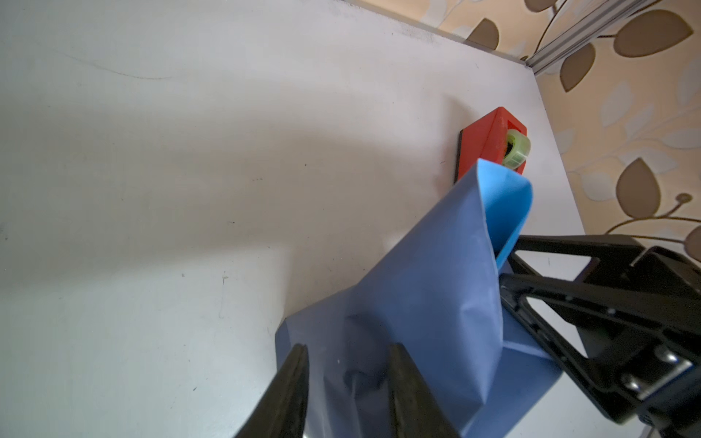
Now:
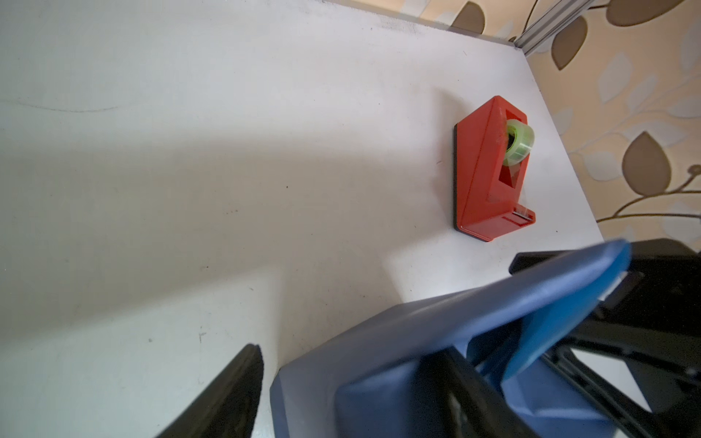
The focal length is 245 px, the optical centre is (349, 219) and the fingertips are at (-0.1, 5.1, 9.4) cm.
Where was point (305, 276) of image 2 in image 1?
[314, 244]
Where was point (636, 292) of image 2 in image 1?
[593, 278]
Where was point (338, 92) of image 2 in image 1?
[358, 87]
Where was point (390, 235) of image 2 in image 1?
[392, 220]
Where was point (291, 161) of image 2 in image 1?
[311, 144]
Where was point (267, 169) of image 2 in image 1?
[290, 149]
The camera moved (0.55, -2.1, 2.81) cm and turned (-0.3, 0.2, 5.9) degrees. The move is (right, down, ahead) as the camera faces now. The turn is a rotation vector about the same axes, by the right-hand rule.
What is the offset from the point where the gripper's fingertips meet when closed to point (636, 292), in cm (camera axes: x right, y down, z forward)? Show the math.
In image 1: (593, 278)
Lens distortion: small
With the camera's turn undone = (593, 278) rotated by (0.3, -0.2, -5.9) degrees = (596, 251)
Shift in y = 251 - 292 = -41 px
Pixels from centre = 251 - 219 = 32 px
Depth = (focal length × move down - pixels from centre × move ahead) / shift = (245 × (-2.1) - 32 × 2.81) / (-41) = (-514.5 - 89.92) / (-41) = -604.42 / (-41) = 14.7 cm
Right of the camera ≈ 17.3 cm
Down from the camera ≈ 4.1 cm
From the fingertips = (right, down, depth) - fingertips = (17.3, 4.1, 14.7) - (-0.1, 5.1, 9.4) = (17.4, -1.0, 5.3) cm
Would closing now pinch that exact spot? no
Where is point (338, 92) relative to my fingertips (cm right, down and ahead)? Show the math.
In image 1: (358, 87)
Lens distortion: small
With the camera's turn undone = (358, 87) rotated by (0.3, -0.2, -5.9) degrees = (343, 85)
Shift in y = 85 - 92 = -7 px, too small to triangulate
Estimated depth ≈ 28.0 cm
Right of the camera ≈ -1.2 cm
Down from the camera ≈ -13.6 cm
From the fingertips = (right, down, depth) - fingertips = (-1.2, -13.6, 28.0) - (-0.1, 5.1, 9.4) = (-1.1, -18.7, 18.6) cm
Would closing now pinch that exact spot? no
